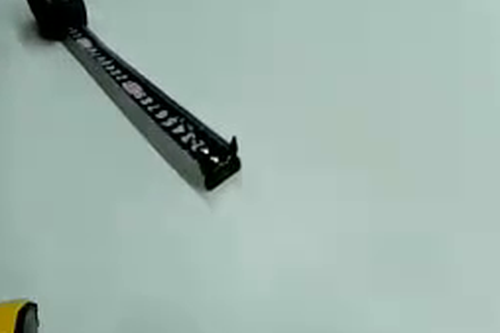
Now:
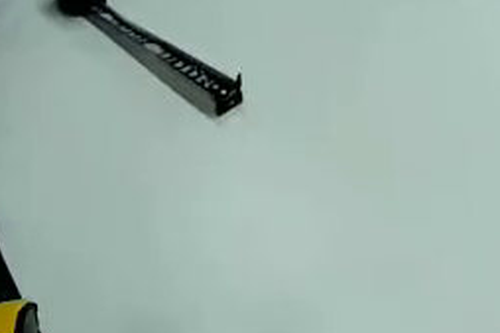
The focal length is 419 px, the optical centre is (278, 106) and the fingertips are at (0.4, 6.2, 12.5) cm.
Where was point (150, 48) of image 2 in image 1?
[129, 89]
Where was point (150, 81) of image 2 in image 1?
[129, 129]
